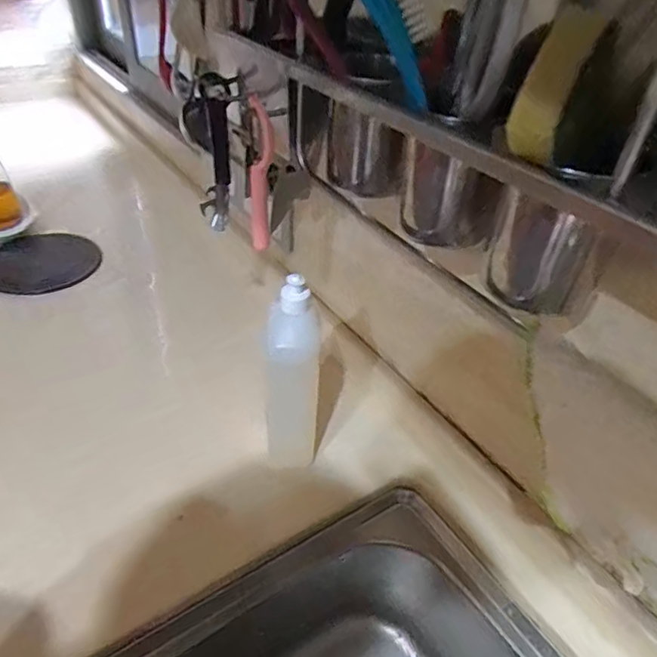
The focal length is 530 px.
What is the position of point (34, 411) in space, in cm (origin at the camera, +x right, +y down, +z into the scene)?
(-67.4, 19.1, 120.8)

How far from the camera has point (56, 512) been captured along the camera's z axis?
1187 mm

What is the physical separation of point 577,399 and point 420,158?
0.683ft

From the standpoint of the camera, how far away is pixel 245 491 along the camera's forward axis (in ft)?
2.057

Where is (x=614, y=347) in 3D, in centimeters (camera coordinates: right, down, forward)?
(23.1, 1.5, 42.6)

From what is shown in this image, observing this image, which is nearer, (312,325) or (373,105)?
(373,105)

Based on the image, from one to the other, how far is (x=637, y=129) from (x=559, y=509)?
9.63 inches

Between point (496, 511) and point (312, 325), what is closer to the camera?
point (312, 325)

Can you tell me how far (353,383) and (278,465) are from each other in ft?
0.522

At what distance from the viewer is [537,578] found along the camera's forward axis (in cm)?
52.7

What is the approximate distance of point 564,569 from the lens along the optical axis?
1.678 ft

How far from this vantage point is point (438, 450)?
24.97 inches

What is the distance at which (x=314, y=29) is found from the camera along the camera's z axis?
1.483ft

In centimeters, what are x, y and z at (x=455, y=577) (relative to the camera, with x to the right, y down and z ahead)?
(14.1, 27.6, 58.6)

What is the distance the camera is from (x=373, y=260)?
0.637 m

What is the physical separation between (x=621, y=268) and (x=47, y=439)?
123.9 cm

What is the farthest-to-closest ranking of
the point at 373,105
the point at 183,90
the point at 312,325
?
the point at 183,90
the point at 312,325
the point at 373,105

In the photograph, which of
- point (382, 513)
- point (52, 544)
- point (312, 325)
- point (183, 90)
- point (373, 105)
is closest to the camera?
point (373, 105)

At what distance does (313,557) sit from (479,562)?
0.180 m

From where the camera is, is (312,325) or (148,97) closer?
(312,325)

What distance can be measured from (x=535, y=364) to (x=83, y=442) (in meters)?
1.100

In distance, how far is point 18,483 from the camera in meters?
1.171

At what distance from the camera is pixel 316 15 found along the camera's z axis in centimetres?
45.3
